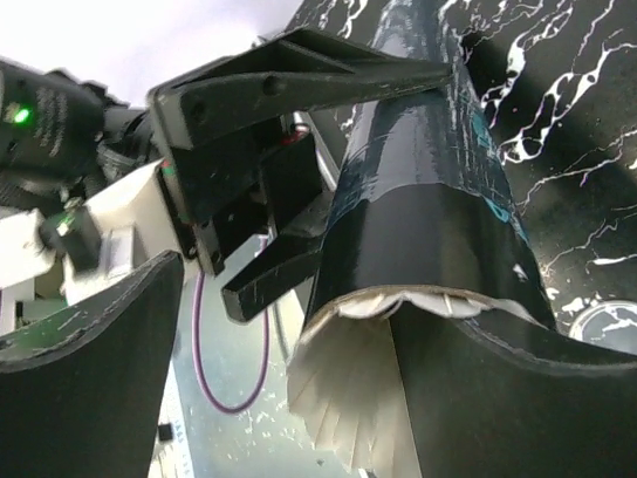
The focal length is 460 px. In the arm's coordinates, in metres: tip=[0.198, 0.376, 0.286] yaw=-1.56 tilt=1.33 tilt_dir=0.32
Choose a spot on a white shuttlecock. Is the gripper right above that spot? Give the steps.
White shuttlecock: at (344, 384)
Where the gripper would land: (597, 302)
Gap right in the image ≈ 0.021 m (measured parallel to the ground, though from here the point appears left of the landing spot)
Gap up in the image ≈ -0.037 m
Image right, in the arm's axes = (cos(yaw), sin(yaw)) = (cos(-1.56), sin(-1.56)) = (0.011, -1.000)
Image up, in the arm's axes = (-sin(yaw), cos(yaw)) = (1.000, 0.011)
Move = gap right × image right + gap up × image up = 0.021 × (0.011, -1.000) + (-0.037) × (1.000, 0.011) = (-0.037, -0.021) m
Target = tip + move = (0.198, 0.376) + (-0.037, -0.021) = (0.161, 0.355) m
Distance to move = √((-0.037)² + (-0.021)²) = 0.043 m
Lined up (within 0.02 m)? 0.043 ≥ 0.02, so no
